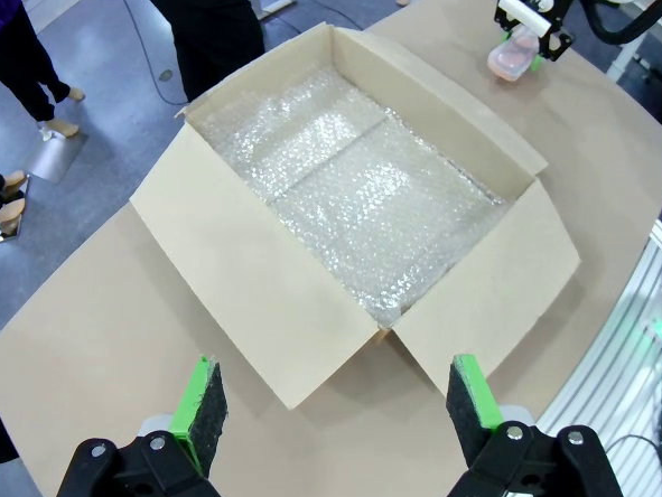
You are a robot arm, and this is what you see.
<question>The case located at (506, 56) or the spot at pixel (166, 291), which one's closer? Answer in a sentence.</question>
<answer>Depth-wise, of the spot at pixel (166, 291) and the case located at (506, 56), the nearer is the spot at pixel (166, 291).</answer>
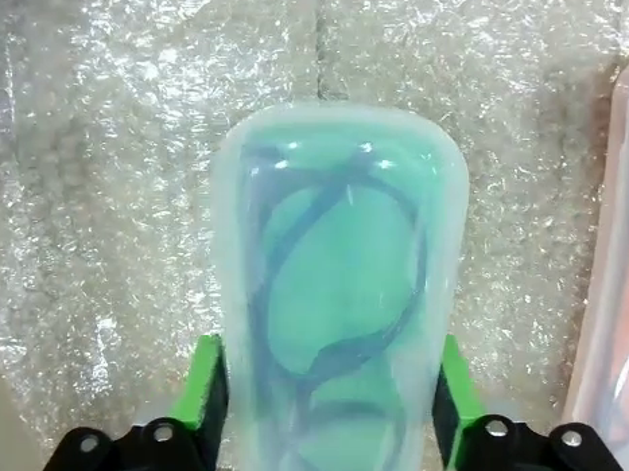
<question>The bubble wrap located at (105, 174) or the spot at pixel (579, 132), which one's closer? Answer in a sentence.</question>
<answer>Depth-wise, of the spot at pixel (579, 132) and the bubble wrap located at (105, 174), the nearer is the spot at pixel (579, 132).</answer>
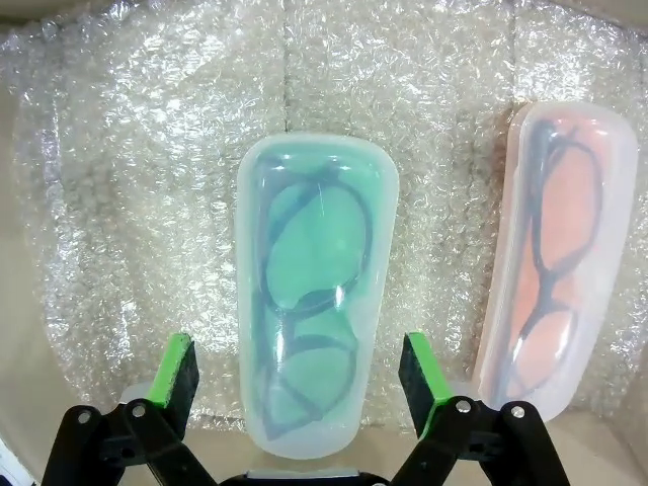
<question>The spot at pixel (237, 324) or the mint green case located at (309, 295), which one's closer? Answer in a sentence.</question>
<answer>Depth-wise, of the mint green case located at (309, 295) and the spot at pixel (237, 324), the nearer is the mint green case located at (309, 295).</answer>
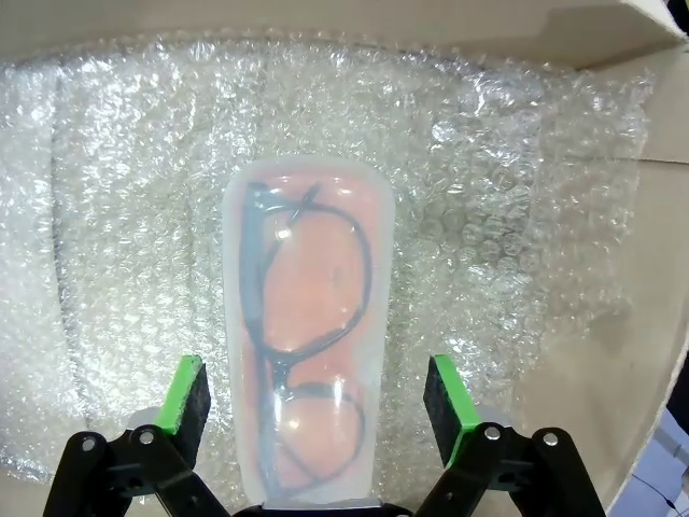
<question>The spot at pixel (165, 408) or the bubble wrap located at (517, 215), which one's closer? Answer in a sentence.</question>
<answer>Depth-wise, of the bubble wrap located at (517, 215) and the spot at pixel (165, 408), the nearer is the spot at pixel (165, 408).</answer>
